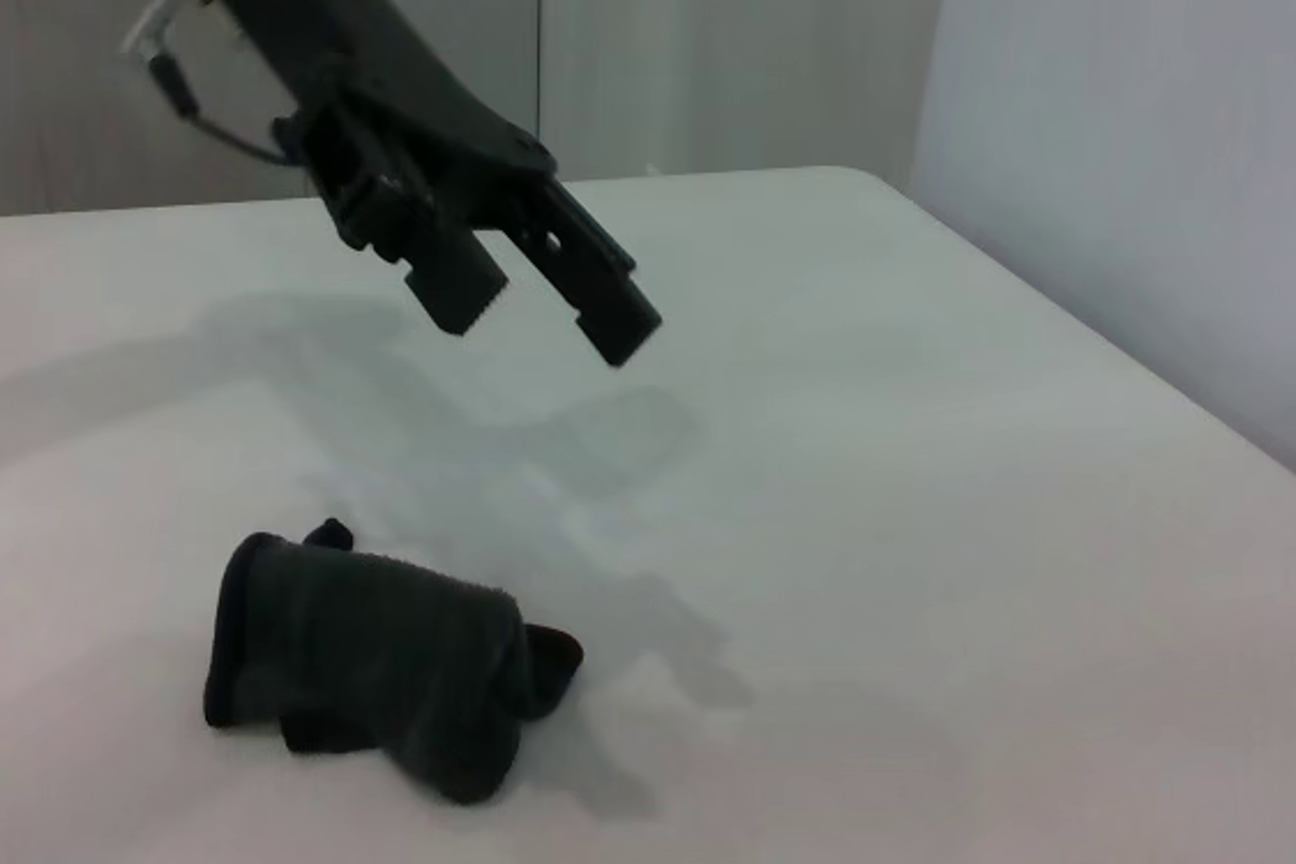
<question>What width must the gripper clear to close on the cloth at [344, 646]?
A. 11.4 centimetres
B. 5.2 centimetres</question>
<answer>B</answer>
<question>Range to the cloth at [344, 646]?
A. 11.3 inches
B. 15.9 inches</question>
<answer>B</answer>
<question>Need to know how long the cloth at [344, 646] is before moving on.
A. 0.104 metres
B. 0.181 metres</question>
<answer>A</answer>
